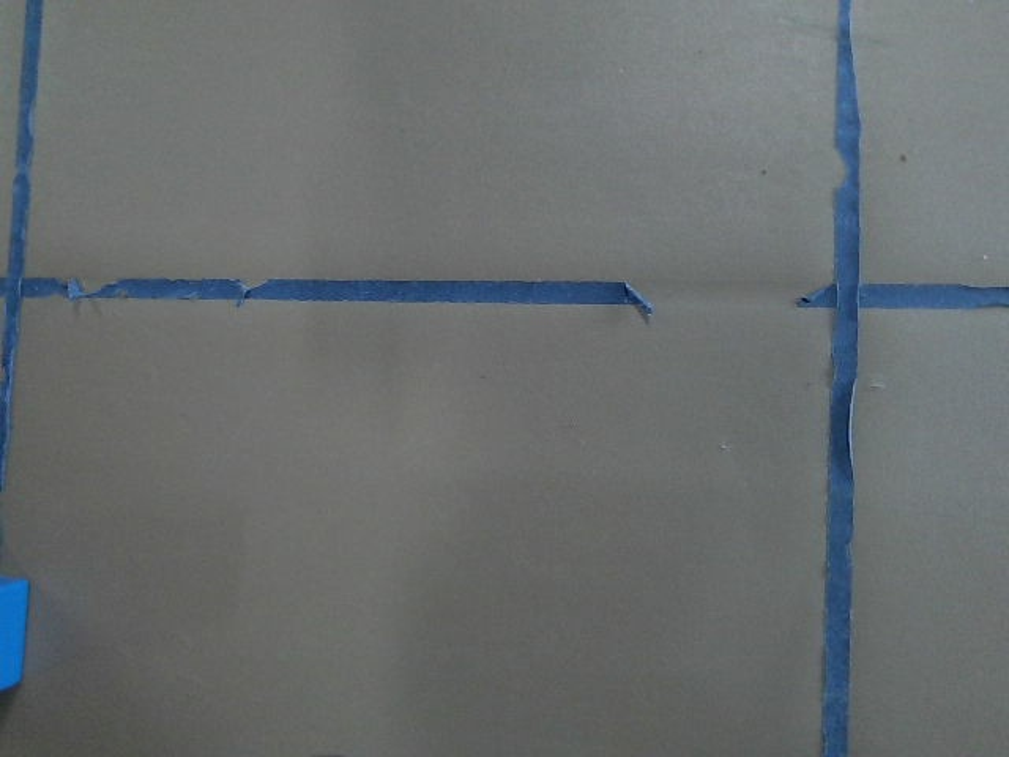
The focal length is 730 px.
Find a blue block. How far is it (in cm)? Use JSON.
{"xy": [11, 587], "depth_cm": 34.5}
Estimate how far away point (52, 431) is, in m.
0.359
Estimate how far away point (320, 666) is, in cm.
32.8
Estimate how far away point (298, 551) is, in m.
0.333
